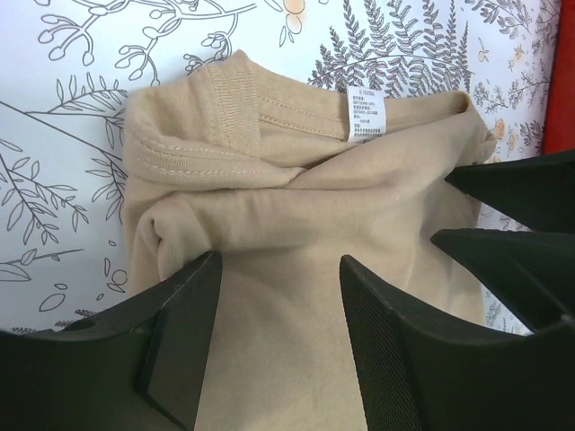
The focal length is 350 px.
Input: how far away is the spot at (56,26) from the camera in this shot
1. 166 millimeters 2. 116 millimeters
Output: 2.
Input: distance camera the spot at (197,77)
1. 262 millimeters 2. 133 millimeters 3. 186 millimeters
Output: 2.
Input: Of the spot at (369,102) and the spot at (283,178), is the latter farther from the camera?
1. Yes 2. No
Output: 2.
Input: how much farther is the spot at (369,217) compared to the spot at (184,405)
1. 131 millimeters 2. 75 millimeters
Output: 2.
